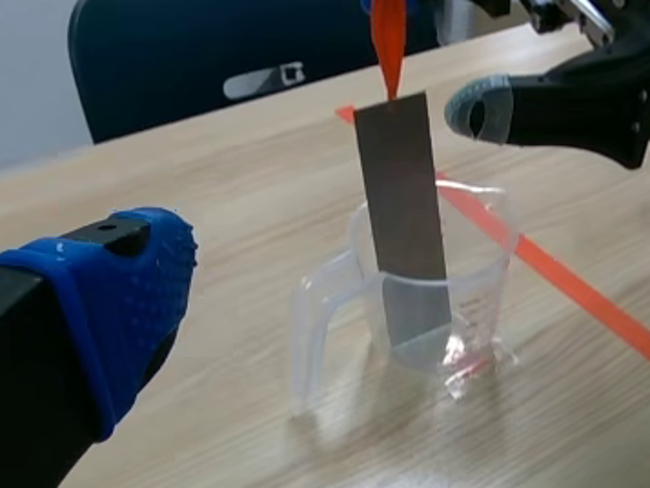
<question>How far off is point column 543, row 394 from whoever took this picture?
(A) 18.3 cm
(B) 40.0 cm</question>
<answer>(B) 40.0 cm</answer>
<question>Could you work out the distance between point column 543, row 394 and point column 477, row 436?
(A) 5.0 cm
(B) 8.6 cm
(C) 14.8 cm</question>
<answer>(A) 5.0 cm</answer>
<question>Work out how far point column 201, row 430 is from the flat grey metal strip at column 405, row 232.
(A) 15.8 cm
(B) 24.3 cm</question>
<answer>(A) 15.8 cm</answer>
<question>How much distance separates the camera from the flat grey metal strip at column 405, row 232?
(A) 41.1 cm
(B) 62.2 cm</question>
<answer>(A) 41.1 cm</answer>
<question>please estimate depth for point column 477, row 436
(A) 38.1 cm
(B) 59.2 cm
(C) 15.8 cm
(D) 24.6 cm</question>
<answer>(A) 38.1 cm</answer>
